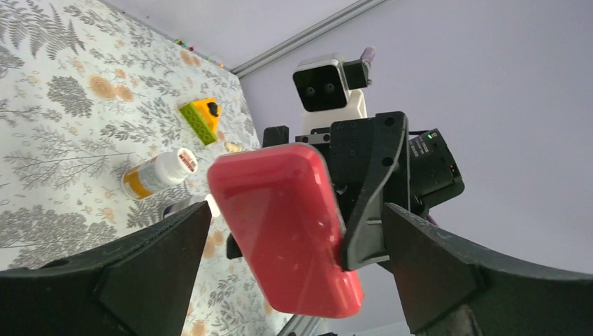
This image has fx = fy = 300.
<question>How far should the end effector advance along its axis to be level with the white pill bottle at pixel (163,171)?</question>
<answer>Approx. 18.1 cm.</answer>
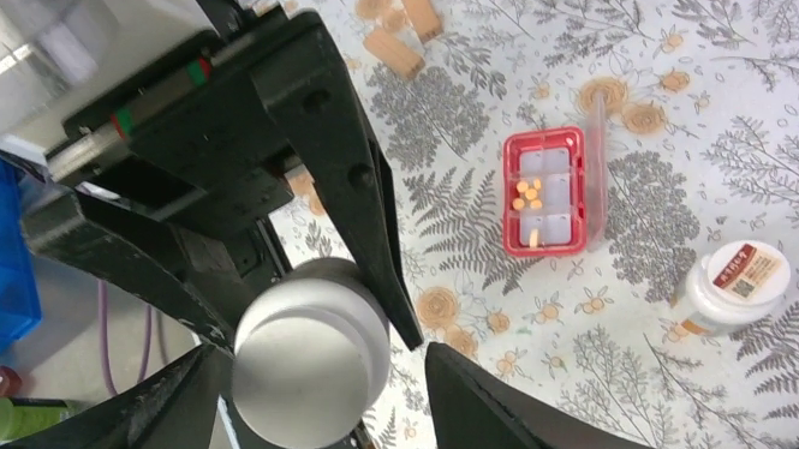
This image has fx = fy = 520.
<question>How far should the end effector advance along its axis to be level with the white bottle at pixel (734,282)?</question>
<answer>Approx. 11.4 cm.</answer>
